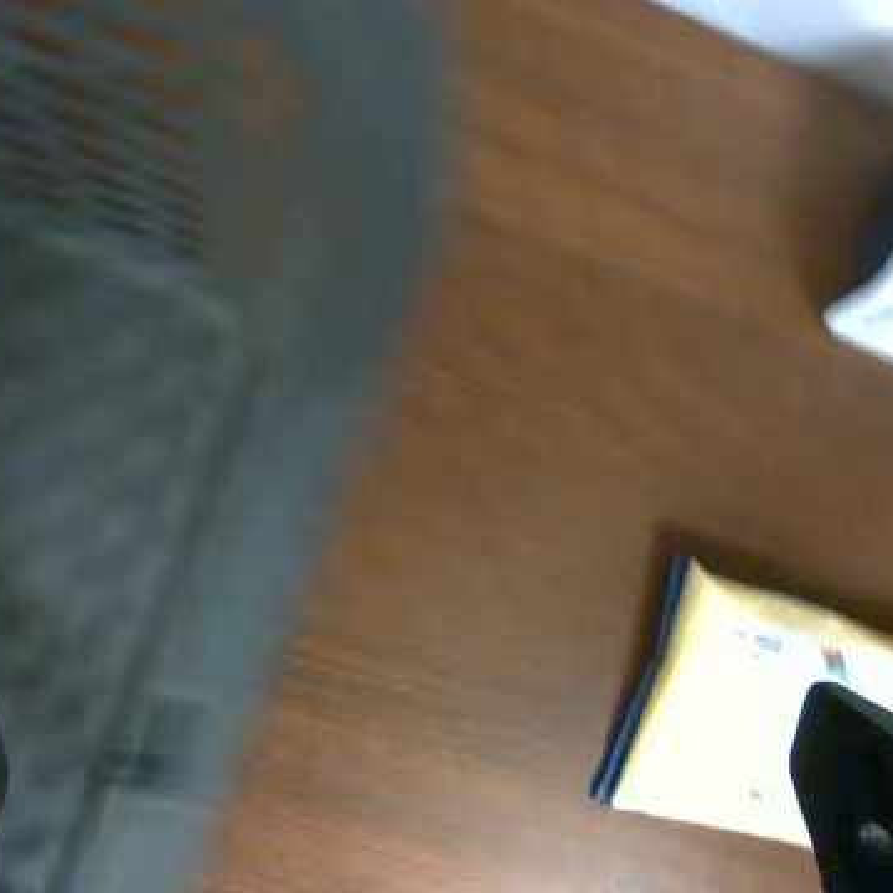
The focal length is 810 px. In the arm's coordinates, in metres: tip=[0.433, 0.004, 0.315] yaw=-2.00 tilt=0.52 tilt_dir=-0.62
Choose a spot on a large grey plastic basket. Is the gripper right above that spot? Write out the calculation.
Large grey plastic basket: at (18, 231)
Going straight down, the gripper lands at: (335, 549)
Error right in the picture ~ -0.151 m
Error up in the picture ~ 0.149 m
Picture right, in the arm's axes = (cos(yaw), sin(yaw)) = (cos(-2.00), sin(-2.00)) = (-0.416, -0.909)
Picture up, in the arm's axes = (-sin(yaw), cos(yaw)) = (0.909, -0.416)
Move = error right * picture right + error up * picture up = -0.151 * (-0.416, -0.909) + 0.149 * (0.909, -0.416) = (0.198, 0.075) m
Target = tip + move = (0.433, 0.004) + (0.198, 0.075) = (0.631, 0.079) m
Distance to move = sqrt(0.198**2 + 0.075**2) = 0.212 m
Lined up (within 0.02 m)? 0.212 >= 0.02, so no
